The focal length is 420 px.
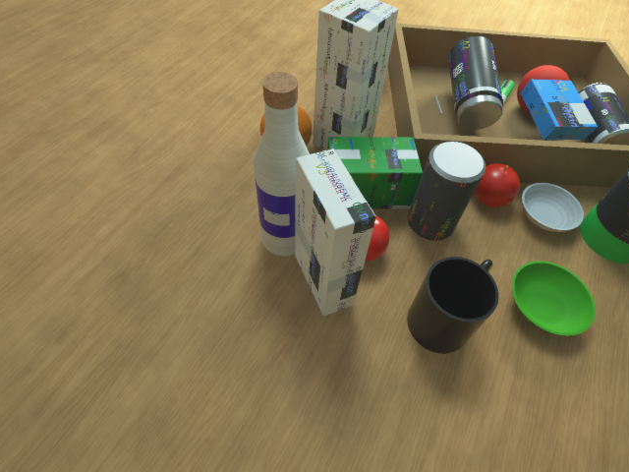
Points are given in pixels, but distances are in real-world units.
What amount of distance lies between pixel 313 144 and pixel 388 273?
24.9cm

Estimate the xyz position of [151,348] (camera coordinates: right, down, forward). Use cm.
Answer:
(-17.4, 12.1, 46.1)

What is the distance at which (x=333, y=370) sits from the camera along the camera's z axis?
17.82 inches

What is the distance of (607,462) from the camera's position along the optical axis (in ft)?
1.335

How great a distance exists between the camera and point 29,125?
0.652 metres

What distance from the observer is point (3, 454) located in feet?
1.310

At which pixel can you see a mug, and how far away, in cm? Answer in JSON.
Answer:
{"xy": [456, 296], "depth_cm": 49.0}

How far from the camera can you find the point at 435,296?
1.654 ft

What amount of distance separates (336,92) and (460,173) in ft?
0.663

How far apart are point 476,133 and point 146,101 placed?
54.2 centimetres

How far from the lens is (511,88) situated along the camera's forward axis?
2.408 feet

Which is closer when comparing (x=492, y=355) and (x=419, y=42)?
(x=492, y=355)

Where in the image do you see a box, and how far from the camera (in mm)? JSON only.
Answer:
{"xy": [557, 109], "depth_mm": 595}

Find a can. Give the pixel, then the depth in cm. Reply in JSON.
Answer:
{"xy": [608, 117], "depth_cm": 62.9}

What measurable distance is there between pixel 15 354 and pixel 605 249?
28.07 inches

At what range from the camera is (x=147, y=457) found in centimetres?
40.1

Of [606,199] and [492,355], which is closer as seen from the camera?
[492,355]

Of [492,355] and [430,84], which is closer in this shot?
[492,355]

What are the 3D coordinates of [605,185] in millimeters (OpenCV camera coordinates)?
(452, -78, 627)

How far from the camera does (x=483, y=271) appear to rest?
1.416ft
